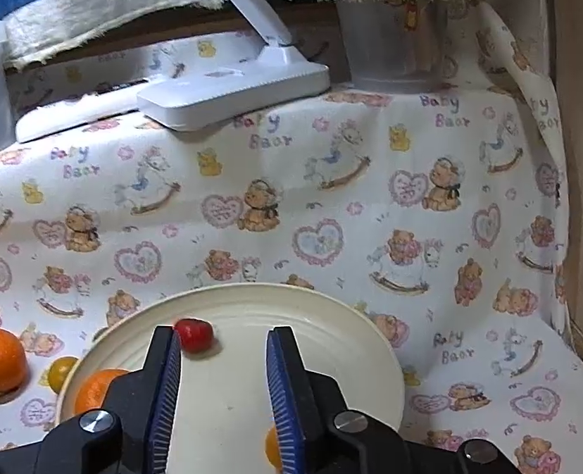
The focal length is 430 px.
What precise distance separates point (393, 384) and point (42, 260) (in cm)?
27.0

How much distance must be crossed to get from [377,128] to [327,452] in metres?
0.25

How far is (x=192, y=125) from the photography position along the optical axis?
263 mm

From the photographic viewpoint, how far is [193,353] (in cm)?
27.8

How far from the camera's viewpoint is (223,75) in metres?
0.29

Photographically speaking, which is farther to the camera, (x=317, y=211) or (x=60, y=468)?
(x=317, y=211)

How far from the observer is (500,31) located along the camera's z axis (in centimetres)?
27.6

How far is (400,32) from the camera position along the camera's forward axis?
27.2cm

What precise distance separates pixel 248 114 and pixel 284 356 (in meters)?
0.21

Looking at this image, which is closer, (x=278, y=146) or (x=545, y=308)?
(x=278, y=146)

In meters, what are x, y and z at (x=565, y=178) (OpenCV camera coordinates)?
(0.199, -0.040, 0.265)

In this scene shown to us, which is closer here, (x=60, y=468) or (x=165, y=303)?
(x=60, y=468)

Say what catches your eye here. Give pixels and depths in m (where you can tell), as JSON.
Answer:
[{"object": "red cherry", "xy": [193, 336], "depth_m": 0.275}, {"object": "small yellow fruit", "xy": [63, 371], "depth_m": 0.243}, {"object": "white desk lamp", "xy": [232, 89], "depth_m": 0.266}, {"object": "cream plate", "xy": [336, 315], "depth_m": 0.284}, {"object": "small orange", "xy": [271, 446]}]

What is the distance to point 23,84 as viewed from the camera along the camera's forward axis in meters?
0.35

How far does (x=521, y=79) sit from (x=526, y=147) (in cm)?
5.6

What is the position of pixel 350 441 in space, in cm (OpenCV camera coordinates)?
(1.2, 3.8, 7.5)

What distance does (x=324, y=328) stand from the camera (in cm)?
28.5

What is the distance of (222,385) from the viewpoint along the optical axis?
0.26 m
